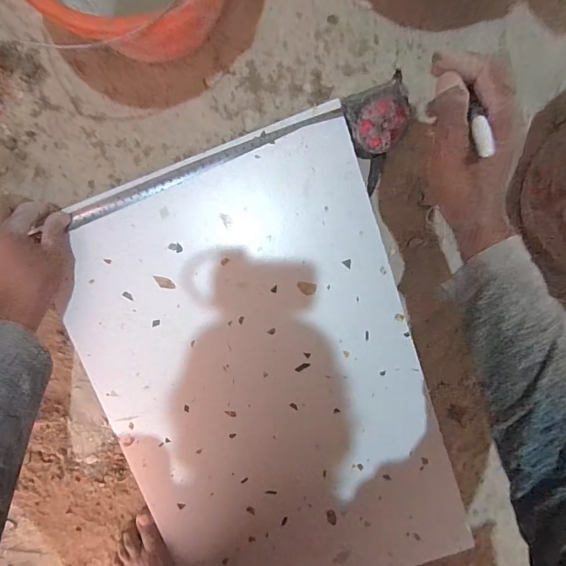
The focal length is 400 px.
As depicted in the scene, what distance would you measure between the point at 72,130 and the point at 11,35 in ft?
0.388

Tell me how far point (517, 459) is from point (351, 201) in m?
0.304

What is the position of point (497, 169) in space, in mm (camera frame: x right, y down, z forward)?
(160, -83, 333)

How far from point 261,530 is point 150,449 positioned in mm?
187

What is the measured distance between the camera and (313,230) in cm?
48.5

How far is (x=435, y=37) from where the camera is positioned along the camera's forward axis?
1.721 feet

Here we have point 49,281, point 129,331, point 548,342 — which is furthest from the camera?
point 129,331

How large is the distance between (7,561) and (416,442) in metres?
0.599

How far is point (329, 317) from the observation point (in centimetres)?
49.5

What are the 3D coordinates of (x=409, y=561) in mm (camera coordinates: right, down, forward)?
(173, 386, 532)

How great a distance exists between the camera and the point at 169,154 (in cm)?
48.8

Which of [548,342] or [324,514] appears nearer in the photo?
[548,342]

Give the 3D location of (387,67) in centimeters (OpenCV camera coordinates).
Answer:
(11.8, -24.8, 51.3)

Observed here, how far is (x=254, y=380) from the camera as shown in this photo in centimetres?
48.9

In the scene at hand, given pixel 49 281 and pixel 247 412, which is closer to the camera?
pixel 49 281

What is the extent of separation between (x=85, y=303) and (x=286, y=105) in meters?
0.337

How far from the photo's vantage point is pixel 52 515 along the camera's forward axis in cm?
49.3

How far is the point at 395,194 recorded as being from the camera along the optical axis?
1.693ft

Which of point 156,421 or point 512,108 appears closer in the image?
point 512,108

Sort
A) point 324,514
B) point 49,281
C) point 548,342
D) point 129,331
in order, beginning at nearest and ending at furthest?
point 548,342
point 49,281
point 129,331
point 324,514

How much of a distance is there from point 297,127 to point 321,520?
1.629 feet

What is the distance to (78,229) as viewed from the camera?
45.0 cm

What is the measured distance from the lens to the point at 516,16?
52.3 cm
